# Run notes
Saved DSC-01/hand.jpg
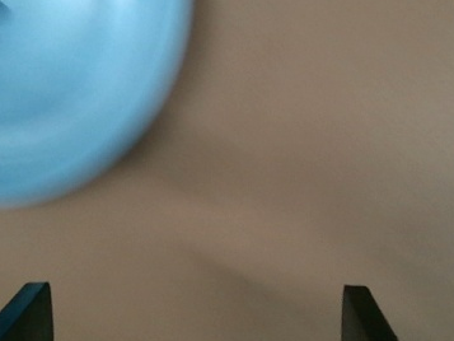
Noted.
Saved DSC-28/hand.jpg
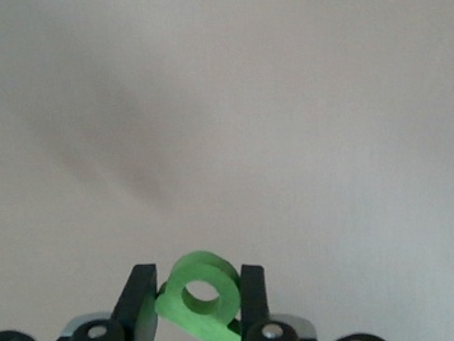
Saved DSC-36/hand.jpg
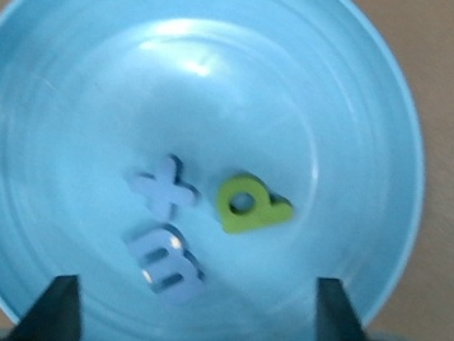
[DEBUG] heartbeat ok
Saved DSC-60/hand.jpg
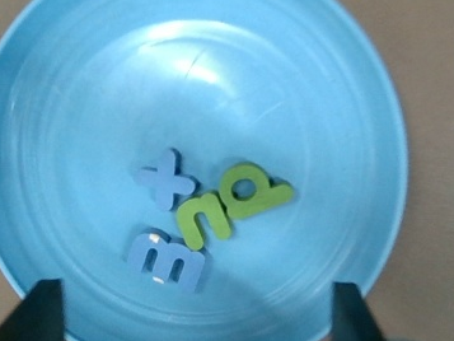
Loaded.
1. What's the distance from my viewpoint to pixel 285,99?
0.229 meters
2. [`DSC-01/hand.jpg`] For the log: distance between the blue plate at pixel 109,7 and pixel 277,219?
0.129 meters
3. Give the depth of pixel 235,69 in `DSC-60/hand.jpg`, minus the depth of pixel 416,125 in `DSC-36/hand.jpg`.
0.037 meters
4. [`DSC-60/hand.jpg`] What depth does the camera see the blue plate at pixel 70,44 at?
0.228 meters
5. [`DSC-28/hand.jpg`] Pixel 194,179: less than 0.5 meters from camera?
Yes
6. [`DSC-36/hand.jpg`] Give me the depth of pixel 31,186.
0.228 meters
